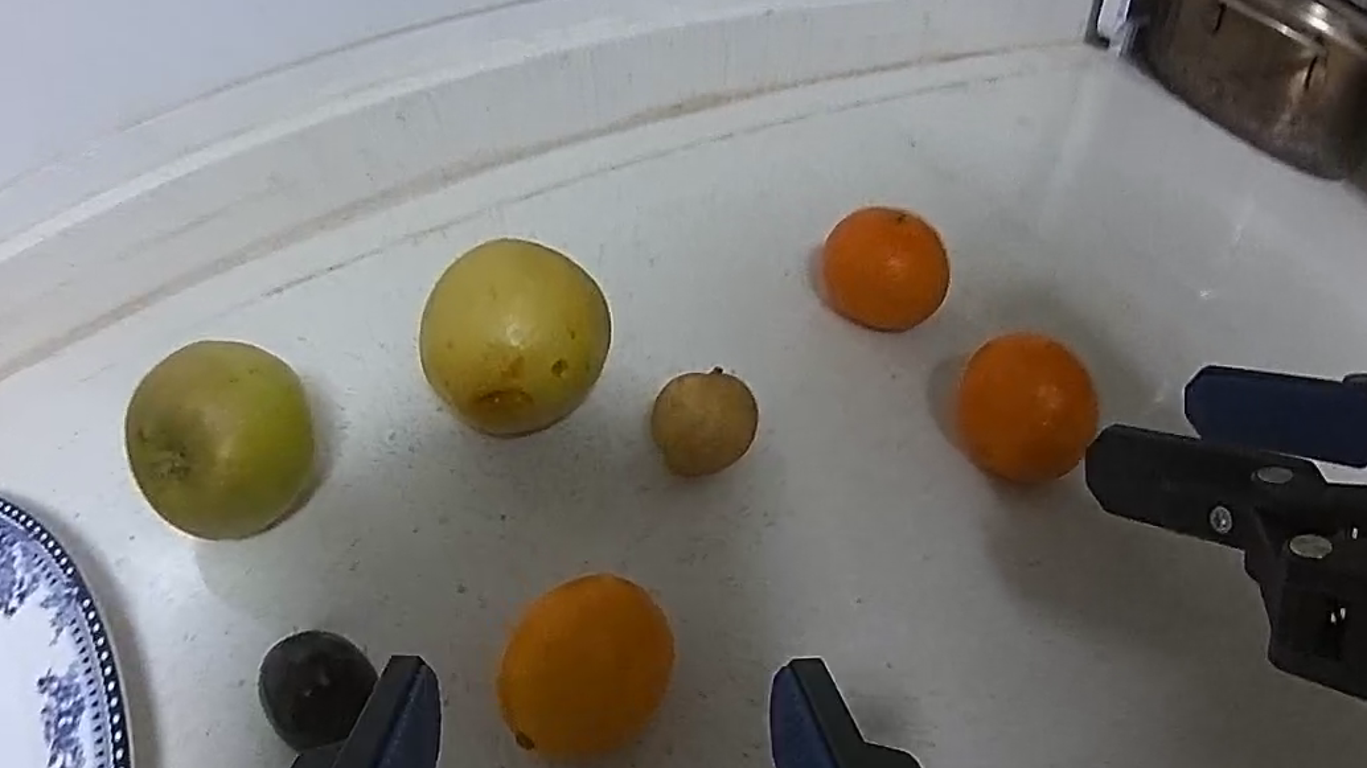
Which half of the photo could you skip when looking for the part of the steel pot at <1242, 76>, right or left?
left

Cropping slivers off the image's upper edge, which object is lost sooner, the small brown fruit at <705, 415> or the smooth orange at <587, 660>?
the small brown fruit

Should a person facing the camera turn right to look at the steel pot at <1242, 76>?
no

